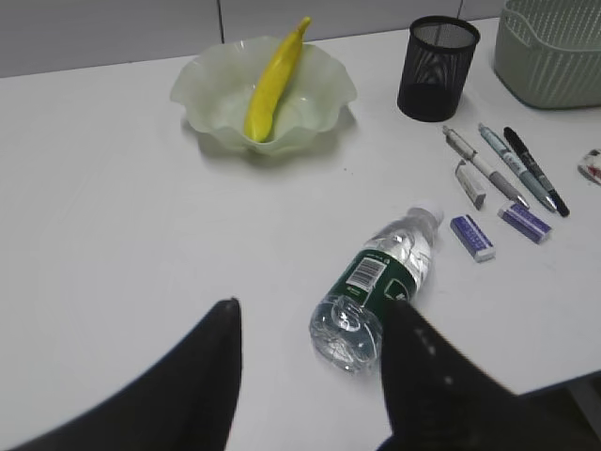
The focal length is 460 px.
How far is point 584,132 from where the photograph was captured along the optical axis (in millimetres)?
586

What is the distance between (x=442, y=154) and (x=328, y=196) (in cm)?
15.8

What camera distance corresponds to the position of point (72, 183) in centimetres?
50.7

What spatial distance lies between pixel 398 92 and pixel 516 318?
33.4 cm

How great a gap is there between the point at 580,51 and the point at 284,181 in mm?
382

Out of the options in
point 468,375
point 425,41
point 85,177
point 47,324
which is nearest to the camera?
point 468,375

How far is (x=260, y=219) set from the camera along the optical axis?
478mm

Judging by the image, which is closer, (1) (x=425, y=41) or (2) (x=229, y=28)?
(1) (x=425, y=41)

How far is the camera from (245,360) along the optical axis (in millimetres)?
375

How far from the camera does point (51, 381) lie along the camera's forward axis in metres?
0.361

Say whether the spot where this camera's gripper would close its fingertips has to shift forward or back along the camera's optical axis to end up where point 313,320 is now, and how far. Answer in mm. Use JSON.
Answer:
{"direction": "forward", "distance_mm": 213}

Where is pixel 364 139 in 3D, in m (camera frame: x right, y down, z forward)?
(0.079, -0.083, 0.569)

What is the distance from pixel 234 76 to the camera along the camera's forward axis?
61.3cm

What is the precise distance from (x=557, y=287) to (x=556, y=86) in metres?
0.289

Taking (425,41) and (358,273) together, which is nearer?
(358,273)

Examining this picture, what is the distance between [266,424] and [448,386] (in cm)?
29.8

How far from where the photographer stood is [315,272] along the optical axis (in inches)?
17.08

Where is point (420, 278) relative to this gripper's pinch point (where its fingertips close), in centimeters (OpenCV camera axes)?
(8.9, 2.0, 23.8)

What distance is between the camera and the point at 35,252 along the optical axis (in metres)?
0.444

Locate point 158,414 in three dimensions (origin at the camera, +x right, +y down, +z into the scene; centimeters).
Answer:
(-2.1, 3.1, 6.9)

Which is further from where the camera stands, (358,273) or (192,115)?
(192,115)

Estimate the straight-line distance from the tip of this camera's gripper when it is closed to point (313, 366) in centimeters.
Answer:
26.8

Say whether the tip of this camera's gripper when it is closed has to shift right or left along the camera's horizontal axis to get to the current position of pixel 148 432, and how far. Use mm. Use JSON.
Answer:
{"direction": "left", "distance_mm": 24}

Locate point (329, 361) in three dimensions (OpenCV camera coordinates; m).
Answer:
(0.021, 0.114, 0.343)

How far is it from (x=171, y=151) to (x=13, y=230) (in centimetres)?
18.0

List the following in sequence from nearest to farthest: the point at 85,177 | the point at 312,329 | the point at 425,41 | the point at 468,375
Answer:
the point at 468,375 → the point at 312,329 → the point at 85,177 → the point at 425,41

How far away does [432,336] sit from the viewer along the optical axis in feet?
0.315
